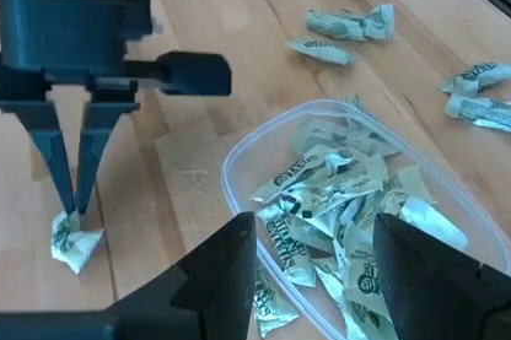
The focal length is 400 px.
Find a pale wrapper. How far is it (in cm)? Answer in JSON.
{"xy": [73, 244], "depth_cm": 23.1}
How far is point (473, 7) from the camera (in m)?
0.354
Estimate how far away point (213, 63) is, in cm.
24.2
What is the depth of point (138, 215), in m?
0.254
